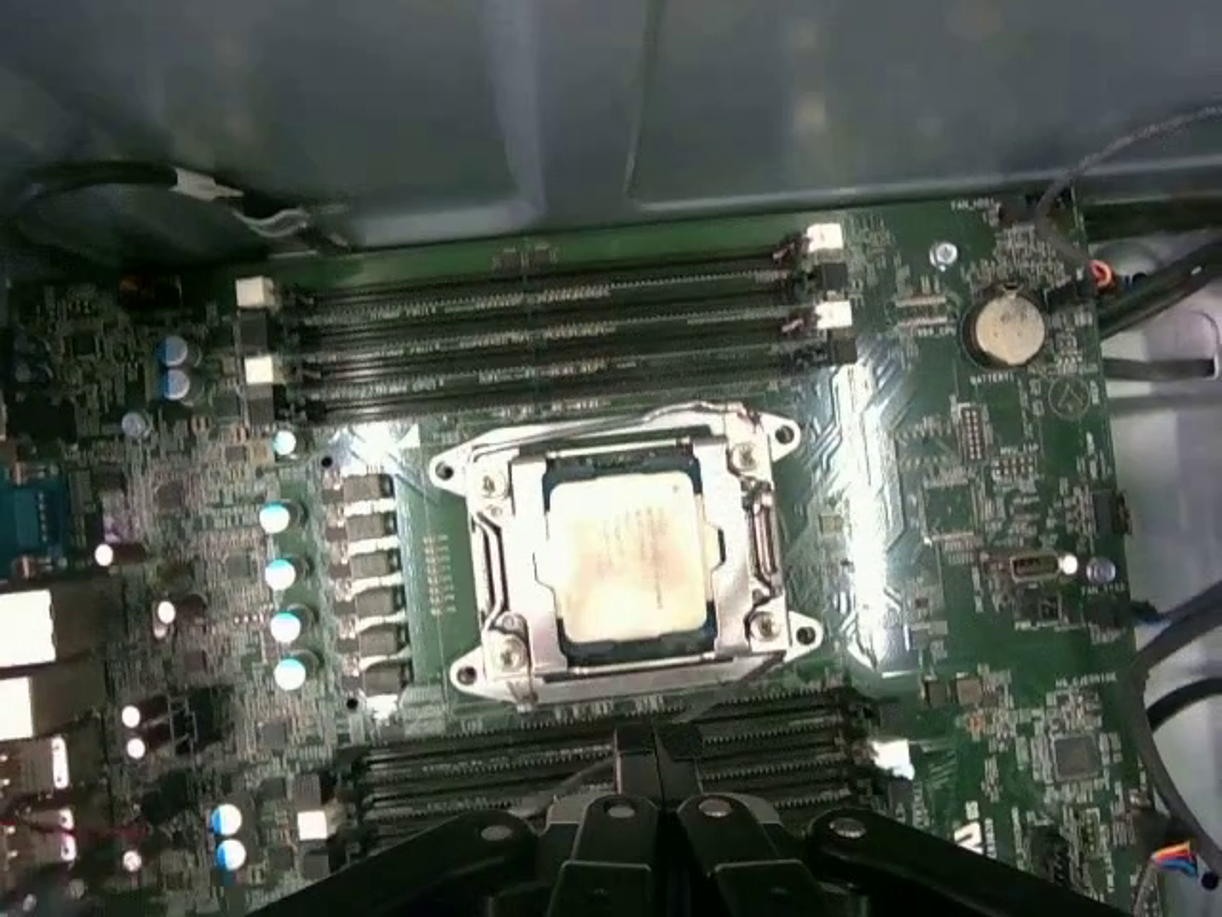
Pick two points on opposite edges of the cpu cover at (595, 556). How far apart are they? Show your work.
Actual span ≈ 8.3 cm
Edges: (474, 569), (780, 537)
Span in the image = sqrt((780 - 474)^2 + (569 - 537)^2) = 308 px
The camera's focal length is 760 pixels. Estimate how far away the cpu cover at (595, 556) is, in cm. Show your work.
Depth = focal length * actual span / span in the image = 760 * 8.3 / 308 = 20.5 cm
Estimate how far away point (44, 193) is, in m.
0.146
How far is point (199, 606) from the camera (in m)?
0.201
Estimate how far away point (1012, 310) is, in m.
0.210
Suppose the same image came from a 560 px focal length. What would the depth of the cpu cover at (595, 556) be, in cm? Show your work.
Depth = focal length * actual span / span in the image = 560 * 8.3 / 308 = 15.1 cm
